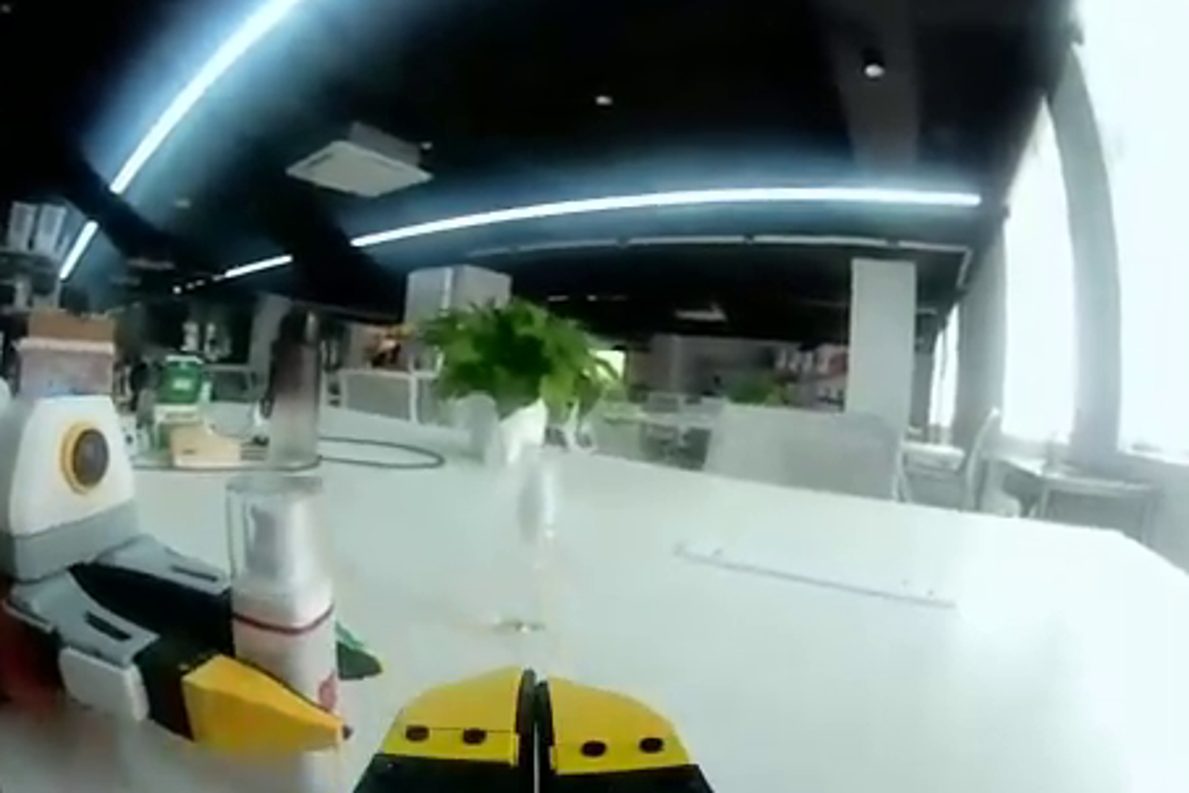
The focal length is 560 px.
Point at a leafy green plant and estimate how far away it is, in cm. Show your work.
Pixel: (512, 352)
Edge pixels: (440, 354), (604, 362)
Size in the image = √((604 - 440)² + (362 - 354)²) = 164 px
Physical size ≈ 29.7 cm
Distance = focal length · physical size / size in the image = 560 · 29.7 / 164 = 101.4 cm
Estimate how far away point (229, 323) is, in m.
4.929
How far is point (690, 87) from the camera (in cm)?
269.8
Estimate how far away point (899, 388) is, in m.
4.663
